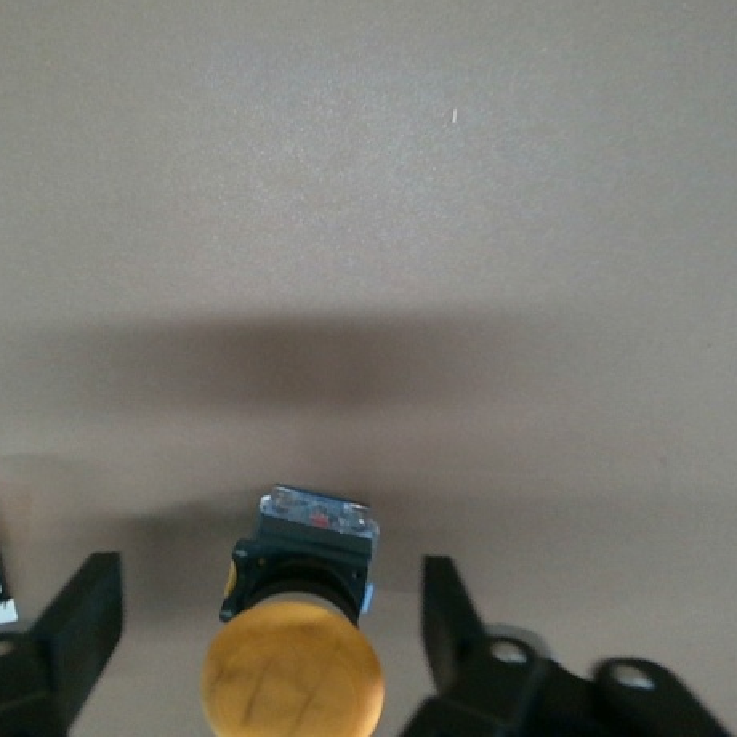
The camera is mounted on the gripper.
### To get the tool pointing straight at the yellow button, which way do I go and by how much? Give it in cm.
Right: 0.5cm, down: 0.1cm.

